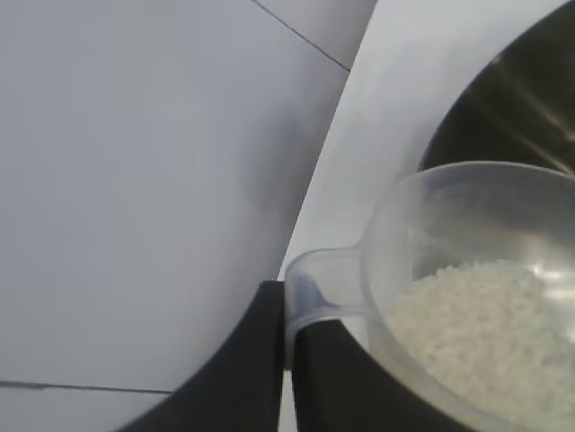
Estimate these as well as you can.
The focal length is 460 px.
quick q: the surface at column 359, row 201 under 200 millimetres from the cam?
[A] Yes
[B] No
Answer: [B]
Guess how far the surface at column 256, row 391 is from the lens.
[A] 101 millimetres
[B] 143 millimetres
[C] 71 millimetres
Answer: [C]
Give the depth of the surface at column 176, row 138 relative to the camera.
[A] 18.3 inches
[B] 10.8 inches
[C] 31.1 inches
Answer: [A]
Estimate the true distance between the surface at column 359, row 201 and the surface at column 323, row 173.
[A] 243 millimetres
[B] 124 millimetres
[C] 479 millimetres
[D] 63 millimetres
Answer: [D]
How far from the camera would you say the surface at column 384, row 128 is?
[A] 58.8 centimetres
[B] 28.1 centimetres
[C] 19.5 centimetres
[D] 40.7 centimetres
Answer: [D]
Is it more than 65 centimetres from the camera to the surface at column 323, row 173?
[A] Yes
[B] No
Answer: [B]
